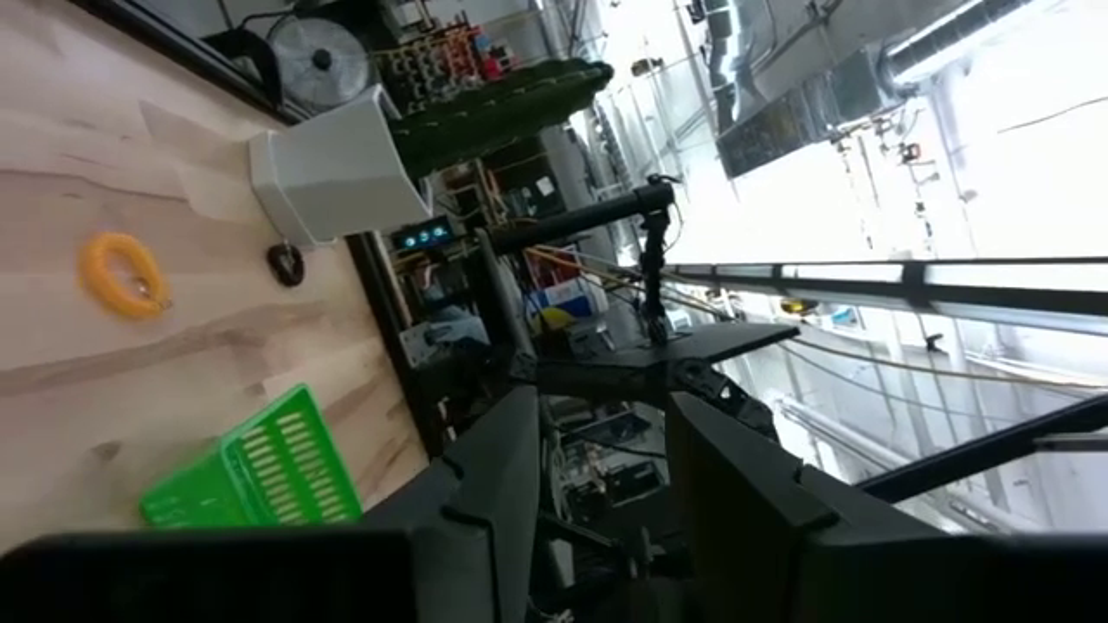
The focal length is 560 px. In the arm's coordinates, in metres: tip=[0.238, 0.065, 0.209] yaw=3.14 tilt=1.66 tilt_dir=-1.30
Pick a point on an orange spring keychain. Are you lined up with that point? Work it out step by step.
Orange spring keychain: at (141, 305)
Spot straight below the gripper: left of the picture
Offset right in the picture: about -0.099 m (measured parallel to the ground, though from here the point appears right of the landing spot)
Offset up in the picture: about 0.229 m
Picture right, in the arm's axes = (cos(yaw), sin(yaw)) = (cos(3.14), sin(3.14)) = (-1.000, 0.002)
Picture up, in the arm's axes = (-sin(yaw), cos(yaw)) = (-0.002, -1.000)
Move = offset right * picture right + offset up * picture up = -0.099 * (-1.000, 0.002) + 0.229 * (-0.002, -1.000) = (0.099, -0.229) m
Target = tip + move = (0.238, 0.065) + (0.099, -0.229) = (0.337, -0.164) m
Distance to move = sqrt(0.099^2 + (-0.229)^2) = 0.249 m
Lined up (within 0.02 m)? 0.249 >= 0.02, so no
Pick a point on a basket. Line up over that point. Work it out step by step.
Basket: at (267, 478)
Spot straight below the gripper: left of the picture
Offset right in the picture: about 0.032 m
Offset up in the picture: about 0.262 m
Picture right, in the arm's axes = (cos(yaw), sin(yaw)) = (cos(3.14), sin(3.14)) = (-1.000, 0.002)
Picture up, in the arm's axes = (-sin(yaw), cos(yaw)) = (-0.002, -1.000)
Move = offset right * picture right + offset up * picture up = 0.032 * (-1.000, 0.002) + 0.262 * (-0.002, -1.000) = (-0.033, -0.262) m
Target = tip + move = (0.238, 0.065) + (-0.033, -0.262) = (0.205, -0.197) m
Distance to move = sqrt((-0.033)^2 + (-0.262)^2) = 0.264 m
Lined up already (within 0.02 m)? 0.264 >= 0.02, so no
